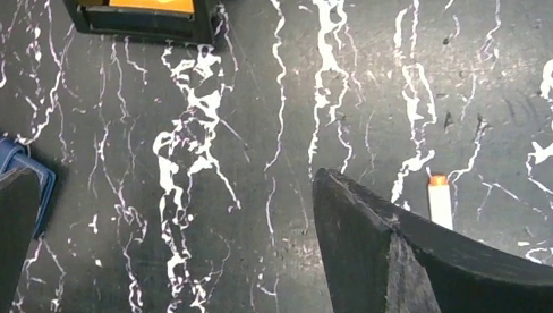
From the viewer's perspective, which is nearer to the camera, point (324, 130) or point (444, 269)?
point (444, 269)

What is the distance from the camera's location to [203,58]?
0.397 m

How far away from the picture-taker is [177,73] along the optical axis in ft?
1.318

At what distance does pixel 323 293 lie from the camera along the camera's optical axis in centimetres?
39.4

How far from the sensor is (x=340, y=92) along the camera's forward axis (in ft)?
1.251

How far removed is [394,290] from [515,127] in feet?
1.007

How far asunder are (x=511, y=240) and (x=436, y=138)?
84 mm

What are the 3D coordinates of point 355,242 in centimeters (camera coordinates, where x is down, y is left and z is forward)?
(1.9, -1.7, 11.6)

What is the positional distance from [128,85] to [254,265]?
0.603ft

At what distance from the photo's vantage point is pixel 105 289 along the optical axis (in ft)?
1.397

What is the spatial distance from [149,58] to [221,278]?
0.193 m

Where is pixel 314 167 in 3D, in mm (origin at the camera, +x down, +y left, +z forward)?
(8, -27, 388)

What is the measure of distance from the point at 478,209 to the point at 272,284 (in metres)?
0.160

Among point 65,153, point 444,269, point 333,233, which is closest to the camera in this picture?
point 444,269

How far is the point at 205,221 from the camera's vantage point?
406mm

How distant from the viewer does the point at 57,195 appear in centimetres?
42.8

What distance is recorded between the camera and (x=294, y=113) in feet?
1.274

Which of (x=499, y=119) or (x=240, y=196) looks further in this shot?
(x=240, y=196)

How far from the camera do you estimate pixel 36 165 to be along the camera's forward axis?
41.4 centimetres

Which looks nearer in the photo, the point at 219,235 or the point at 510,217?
the point at 510,217

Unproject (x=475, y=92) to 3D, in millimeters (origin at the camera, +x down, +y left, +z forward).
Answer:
(-46, -137, 367)

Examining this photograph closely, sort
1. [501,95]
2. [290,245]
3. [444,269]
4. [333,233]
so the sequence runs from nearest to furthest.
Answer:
1. [444,269]
2. [333,233]
3. [501,95]
4. [290,245]

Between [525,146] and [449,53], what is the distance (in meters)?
0.081
